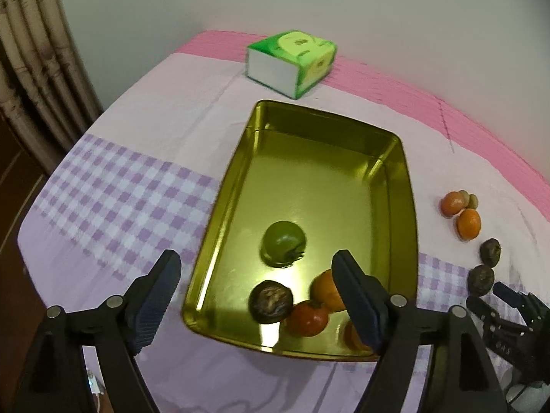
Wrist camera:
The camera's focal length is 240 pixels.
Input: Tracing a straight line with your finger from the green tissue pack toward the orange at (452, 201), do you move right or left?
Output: right
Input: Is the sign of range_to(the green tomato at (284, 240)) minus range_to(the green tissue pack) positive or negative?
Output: negative
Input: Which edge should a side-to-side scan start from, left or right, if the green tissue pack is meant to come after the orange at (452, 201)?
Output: right
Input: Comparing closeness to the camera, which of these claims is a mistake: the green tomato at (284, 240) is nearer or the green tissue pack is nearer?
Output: the green tissue pack is nearer
